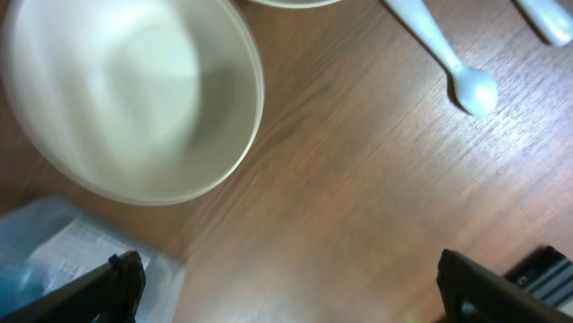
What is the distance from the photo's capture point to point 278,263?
0.327 meters

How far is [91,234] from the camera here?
28.1 centimetres

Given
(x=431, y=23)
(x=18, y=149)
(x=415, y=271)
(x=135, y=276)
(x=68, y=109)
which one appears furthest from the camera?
(x=415, y=271)

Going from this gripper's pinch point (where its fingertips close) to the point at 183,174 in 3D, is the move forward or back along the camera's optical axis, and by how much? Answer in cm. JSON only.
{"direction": "forward", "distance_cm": 15.9}

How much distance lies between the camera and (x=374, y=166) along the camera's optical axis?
29.0 centimetres

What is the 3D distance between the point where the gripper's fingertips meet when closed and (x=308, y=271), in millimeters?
256

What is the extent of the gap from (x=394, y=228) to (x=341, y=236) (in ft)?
0.191

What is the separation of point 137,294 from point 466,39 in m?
0.301

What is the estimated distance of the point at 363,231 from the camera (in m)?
0.316

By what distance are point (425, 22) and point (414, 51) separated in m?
0.023

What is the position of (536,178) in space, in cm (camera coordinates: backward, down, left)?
(-30.0, 1.8, -26.4)

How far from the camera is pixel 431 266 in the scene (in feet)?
1.100

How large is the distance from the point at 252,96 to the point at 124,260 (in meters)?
0.195

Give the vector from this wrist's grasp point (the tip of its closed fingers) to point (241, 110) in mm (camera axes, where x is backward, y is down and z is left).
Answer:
(-171, -80, 39)

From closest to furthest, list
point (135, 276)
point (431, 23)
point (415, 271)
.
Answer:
point (135, 276), point (431, 23), point (415, 271)

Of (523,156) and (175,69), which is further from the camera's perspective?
(523,156)

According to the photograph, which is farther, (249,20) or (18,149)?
(18,149)

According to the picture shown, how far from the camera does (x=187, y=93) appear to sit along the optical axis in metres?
0.261

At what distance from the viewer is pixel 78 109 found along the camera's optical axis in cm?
22.8

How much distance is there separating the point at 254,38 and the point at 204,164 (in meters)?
0.117

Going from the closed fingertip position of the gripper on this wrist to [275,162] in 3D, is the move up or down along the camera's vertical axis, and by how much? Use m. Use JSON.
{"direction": "up", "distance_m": 0.032}

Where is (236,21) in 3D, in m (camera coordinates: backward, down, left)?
(-0.240, -0.115, 0.039)

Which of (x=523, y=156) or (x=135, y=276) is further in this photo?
(x=523, y=156)

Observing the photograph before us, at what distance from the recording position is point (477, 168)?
0.294 metres

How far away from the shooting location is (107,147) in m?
0.241

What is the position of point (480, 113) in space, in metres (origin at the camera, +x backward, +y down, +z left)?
(-0.268, -0.043, -0.182)

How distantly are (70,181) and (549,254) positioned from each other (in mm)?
523
